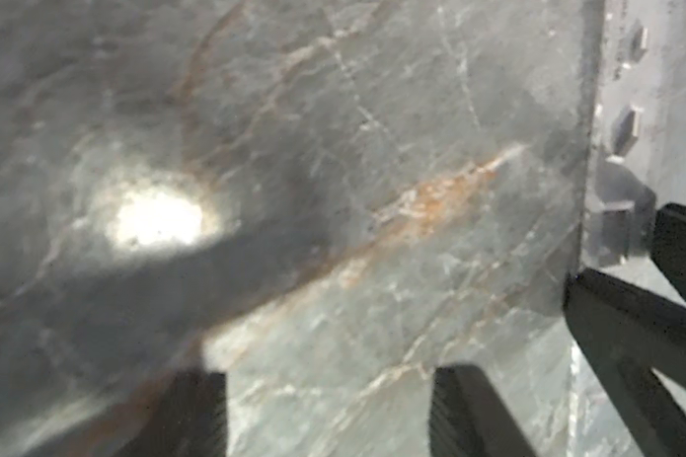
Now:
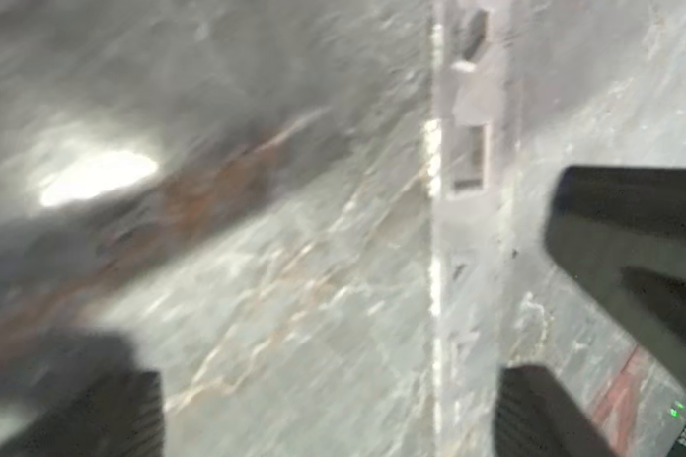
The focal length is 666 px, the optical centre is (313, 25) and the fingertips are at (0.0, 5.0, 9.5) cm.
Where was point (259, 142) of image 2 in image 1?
[480, 164]
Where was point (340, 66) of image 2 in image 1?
[543, 111]
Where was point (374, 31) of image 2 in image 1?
[571, 86]
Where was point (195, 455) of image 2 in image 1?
[392, 428]
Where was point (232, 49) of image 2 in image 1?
[478, 84]
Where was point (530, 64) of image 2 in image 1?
[676, 138]
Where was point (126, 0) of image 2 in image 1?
[424, 34]
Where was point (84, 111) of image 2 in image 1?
[383, 115]
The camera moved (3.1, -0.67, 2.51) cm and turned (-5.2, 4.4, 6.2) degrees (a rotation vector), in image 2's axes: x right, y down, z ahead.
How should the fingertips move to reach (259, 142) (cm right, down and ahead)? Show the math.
In image 1: (480, 164)
Lens distortion: small
Without the rotation = (480, 164) rotated by (5.2, -4.4, -6.2) degrees = (435, 85)
Shift in x = 435 − 259 = 176 px
Pixels from centre = 435 − 313 = 122 px
Depth = (focal length × move right − pixels from centre × move ahead) / shift = (666 × 3.1 − 122 × 2.51) / 176 = (2064.6 − 306.22) / 176 = 1758.38 / 176 = 10.0 cm
Right of the camera = (x − centre x) × depth / focal length = (259 − 313) × 10.0 / 666 = -0.8 cm
Down from the camera = (y − centre y) × depth / focal length = (142 − 25) × 10.0 / 666 = 1.8 cm
From the fingertips = (right, down, depth) − fingertips = (-0.8, 1.8, 10.0) − (0.0, 5.0, 9.5) = (-0.8, -3.2, 0.5) cm
Would the fingertips close on that exact spot? no
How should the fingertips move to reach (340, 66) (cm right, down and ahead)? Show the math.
In image 1: (543, 111)
Lens distortion: small
Without the rotation = (543, 111) rotated by (5.2, -4.4, -6.2) degrees = (490, 27)
Shift in x = 490 − 340 = 150 px
Pixels from centre = 490 − 313 = 177 px
Depth = (focal length × move right − pixels from centre × move ahead) / shift = (666 × 3.1 − 177 × 2.51) / 150 = (2064.6 − 444.27) / 150 = 1620.33 / 150 = 10.8 cm
Right of the camera = (x − centre x) × depth / focal length = (340 − 313) × 10.8 / 666 = 0.4 cm
Down from the camera = (y − centre y) × depth / focal length = (66 − 25) × 10.8 / 666 = 0.7 cm
From the fingertips = (right, down, depth) − fingertips = (0.4, 0.7, 10.8) − (0.0, 5.0, 9.5) = (0.4, -4.3, 1.3) cm
Would the fingertips close on that exact spot? no
